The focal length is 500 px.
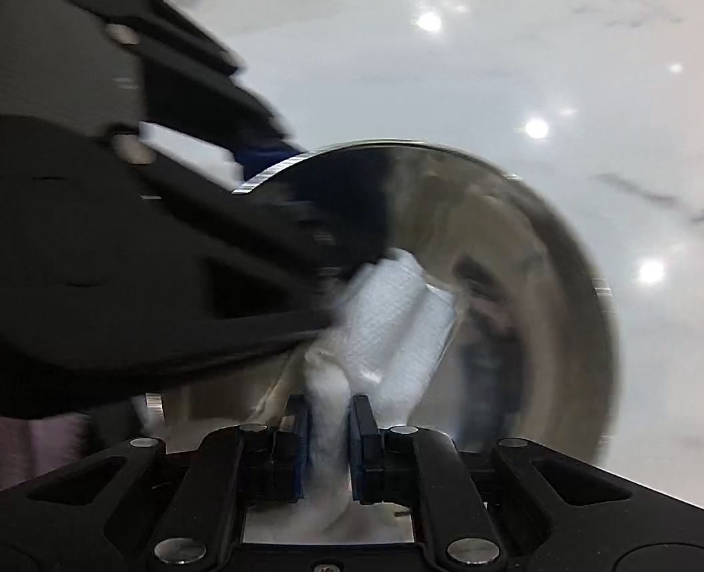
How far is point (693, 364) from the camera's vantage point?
0.13 m

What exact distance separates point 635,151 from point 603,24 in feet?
0.21

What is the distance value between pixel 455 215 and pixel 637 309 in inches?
2.51

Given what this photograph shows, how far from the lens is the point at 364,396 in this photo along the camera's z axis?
134mm

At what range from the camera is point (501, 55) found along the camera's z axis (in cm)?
16.7

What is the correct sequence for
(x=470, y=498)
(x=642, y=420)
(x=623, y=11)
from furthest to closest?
(x=623, y=11)
(x=642, y=420)
(x=470, y=498)

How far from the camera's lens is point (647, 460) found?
0.12 metres

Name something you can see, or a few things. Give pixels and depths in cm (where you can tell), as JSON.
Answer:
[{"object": "bowl", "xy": [545, 307]}, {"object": "crumpled white paper towel", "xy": [392, 320], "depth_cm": 14.7}]

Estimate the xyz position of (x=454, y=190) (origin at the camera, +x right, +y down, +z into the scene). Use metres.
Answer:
(0.030, -0.028, 0.142)

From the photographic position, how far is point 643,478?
120mm

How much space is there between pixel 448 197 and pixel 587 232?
4.6 cm

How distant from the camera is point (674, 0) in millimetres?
174

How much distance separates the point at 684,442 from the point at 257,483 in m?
0.12

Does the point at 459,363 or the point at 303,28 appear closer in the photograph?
the point at 459,363

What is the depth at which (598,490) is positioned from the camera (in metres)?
0.07

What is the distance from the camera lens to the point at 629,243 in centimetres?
14.1

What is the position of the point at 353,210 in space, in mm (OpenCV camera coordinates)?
(0, -23, 149)

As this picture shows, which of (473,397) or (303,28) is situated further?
(303,28)
